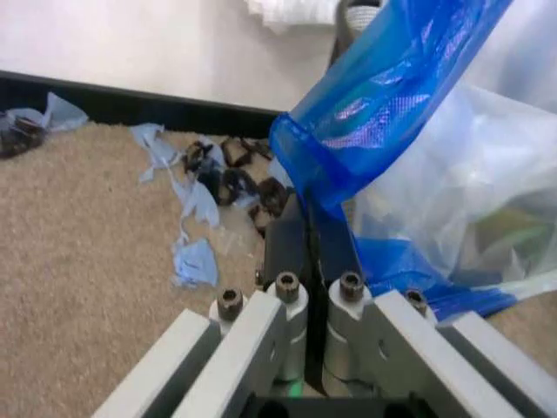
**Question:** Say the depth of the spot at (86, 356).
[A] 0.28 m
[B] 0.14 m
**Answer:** A

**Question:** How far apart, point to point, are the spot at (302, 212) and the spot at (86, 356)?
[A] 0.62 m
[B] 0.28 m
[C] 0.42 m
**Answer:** B

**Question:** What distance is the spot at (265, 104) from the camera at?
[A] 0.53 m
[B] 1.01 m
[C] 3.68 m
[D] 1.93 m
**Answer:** A

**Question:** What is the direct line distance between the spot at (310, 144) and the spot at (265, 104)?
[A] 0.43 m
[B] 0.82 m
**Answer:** A

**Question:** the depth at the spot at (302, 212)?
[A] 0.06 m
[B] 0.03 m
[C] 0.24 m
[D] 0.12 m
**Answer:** D

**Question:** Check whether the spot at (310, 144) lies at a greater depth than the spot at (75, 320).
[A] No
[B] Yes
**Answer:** A

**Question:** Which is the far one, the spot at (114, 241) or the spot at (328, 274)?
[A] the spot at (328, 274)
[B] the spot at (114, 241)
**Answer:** B

